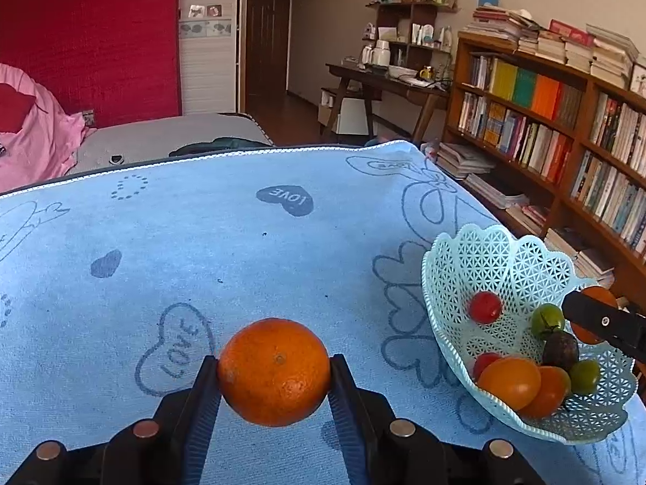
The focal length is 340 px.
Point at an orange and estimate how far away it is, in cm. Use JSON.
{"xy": [272, 370], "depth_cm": 10.4}
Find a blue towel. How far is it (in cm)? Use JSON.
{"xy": [44, 315], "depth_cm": 24.0}
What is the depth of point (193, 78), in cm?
275.8
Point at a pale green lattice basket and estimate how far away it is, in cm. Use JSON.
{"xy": [529, 275], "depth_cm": 26.3}
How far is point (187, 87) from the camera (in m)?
2.788
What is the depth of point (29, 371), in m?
0.199
